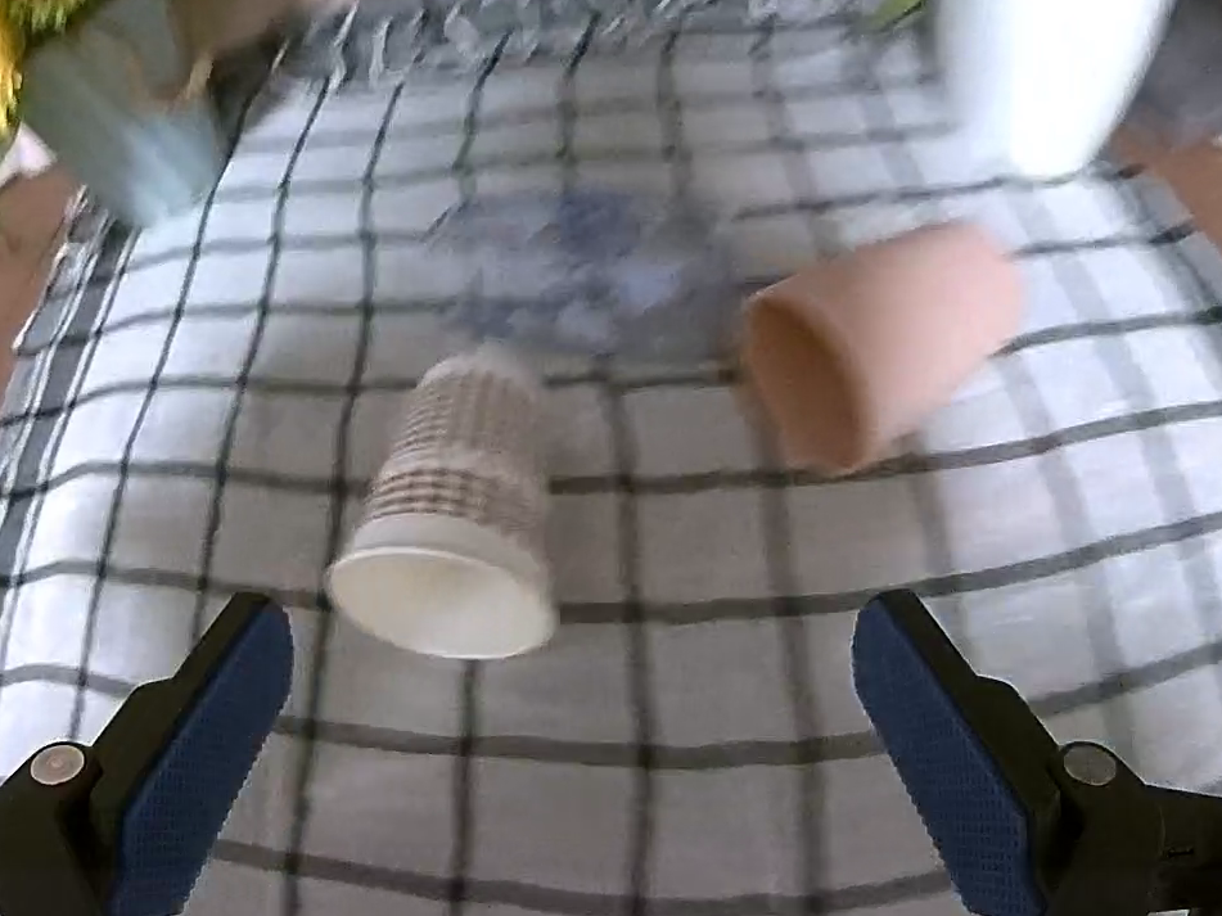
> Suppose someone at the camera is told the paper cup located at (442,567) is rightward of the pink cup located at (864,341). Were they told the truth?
No.
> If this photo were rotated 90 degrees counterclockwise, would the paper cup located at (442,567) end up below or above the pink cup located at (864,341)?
Below.
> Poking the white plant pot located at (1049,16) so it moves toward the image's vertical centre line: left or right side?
Right.
